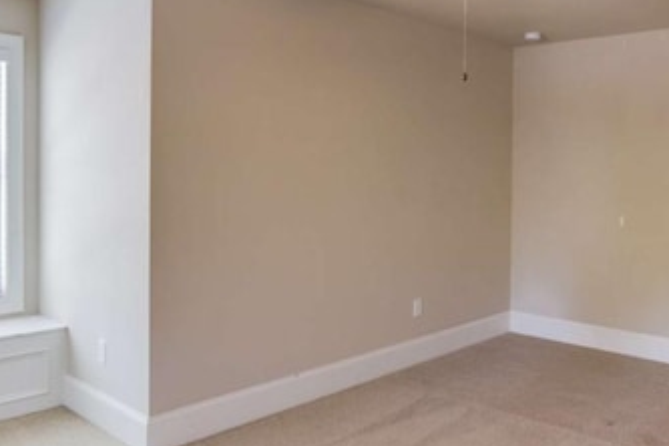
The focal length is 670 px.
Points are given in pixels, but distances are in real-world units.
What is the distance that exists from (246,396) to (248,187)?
1.14 meters

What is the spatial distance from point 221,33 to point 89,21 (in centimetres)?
79

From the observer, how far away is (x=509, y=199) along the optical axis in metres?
5.56

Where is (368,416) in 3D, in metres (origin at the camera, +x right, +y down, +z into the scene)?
(0.21, 1.08, 3.82)

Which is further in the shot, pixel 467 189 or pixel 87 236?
pixel 467 189

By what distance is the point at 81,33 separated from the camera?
3859mm

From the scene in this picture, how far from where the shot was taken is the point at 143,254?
3408 mm

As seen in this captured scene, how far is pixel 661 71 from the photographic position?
4.61 metres

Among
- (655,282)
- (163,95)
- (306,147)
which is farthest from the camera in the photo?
(655,282)

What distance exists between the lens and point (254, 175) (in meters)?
3.75

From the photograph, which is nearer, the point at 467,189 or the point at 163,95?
the point at 163,95

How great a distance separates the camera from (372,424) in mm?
3704

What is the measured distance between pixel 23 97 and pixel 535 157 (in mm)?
3733

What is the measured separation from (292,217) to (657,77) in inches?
114

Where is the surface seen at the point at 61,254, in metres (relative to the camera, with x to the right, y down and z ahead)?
(-1.57, 0.17, 4.14)

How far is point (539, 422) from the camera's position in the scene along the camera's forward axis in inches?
143

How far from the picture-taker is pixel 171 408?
3.50 m

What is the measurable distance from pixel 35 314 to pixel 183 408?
1418mm

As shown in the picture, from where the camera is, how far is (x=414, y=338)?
4760 mm

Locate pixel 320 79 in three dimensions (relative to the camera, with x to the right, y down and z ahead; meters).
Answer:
(-0.07, -0.87, 4.01)

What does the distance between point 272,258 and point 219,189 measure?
521 millimetres

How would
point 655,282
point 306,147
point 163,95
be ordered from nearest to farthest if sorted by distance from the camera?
point 163,95 < point 306,147 < point 655,282
